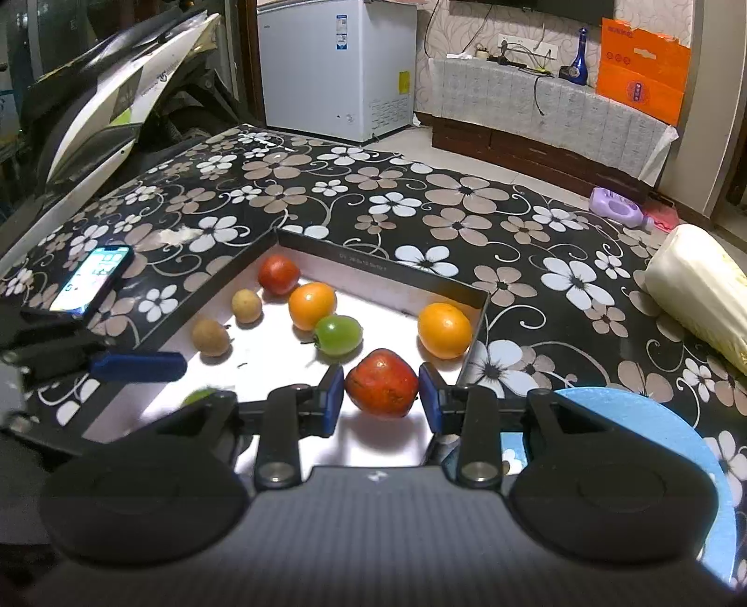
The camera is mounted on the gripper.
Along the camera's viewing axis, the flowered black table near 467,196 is 0.40 m out.
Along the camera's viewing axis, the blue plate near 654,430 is 0.14 m out.
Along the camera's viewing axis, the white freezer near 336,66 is 1.54 m out.
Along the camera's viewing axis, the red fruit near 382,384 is 0.13 m out.
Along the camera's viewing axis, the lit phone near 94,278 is 0.27 m out.
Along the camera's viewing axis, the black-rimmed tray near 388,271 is 0.24 m out.
